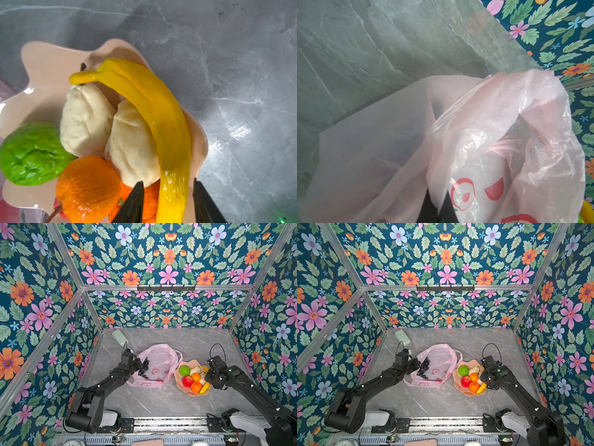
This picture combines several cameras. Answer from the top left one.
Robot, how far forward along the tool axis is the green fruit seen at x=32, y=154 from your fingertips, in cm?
roughly 3.6 cm
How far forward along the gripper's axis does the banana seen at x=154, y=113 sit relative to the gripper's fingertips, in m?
roughly 0.020 m
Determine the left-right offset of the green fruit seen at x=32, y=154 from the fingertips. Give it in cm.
12.9 cm left
